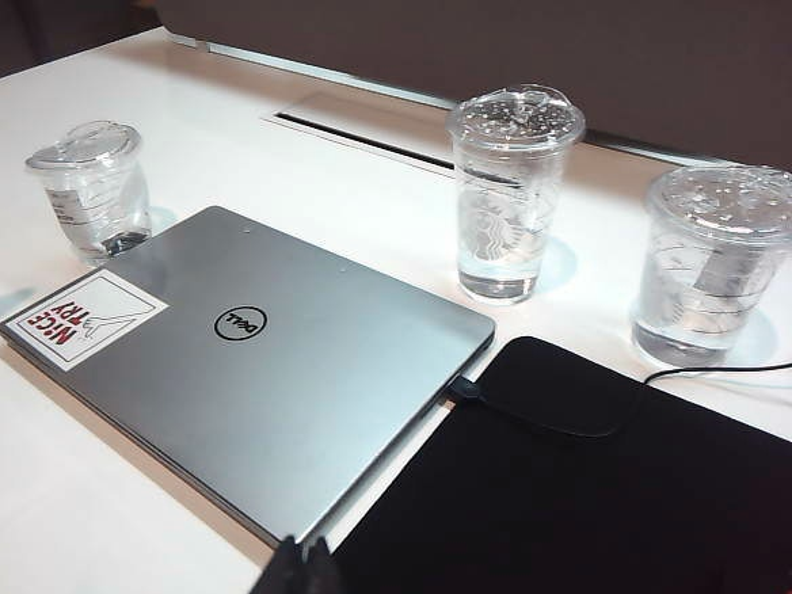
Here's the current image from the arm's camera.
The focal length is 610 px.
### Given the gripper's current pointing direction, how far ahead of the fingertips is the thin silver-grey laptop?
0.298 meters

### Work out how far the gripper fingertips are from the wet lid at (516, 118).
0.401 meters

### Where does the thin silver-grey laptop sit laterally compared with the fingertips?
left 0.070 meters

